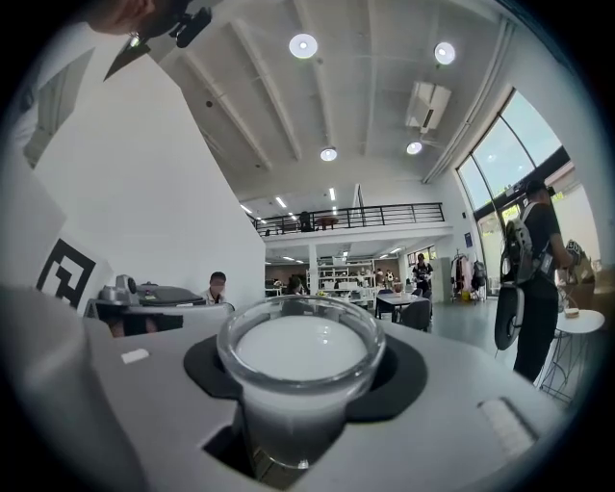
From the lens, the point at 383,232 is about 4.33 m away.
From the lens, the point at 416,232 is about 4.11 m away.
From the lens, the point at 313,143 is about 4.61 m away.
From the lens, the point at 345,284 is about 4.42 m away.
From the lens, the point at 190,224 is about 1.49 m away.
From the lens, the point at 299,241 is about 4.82 m away.
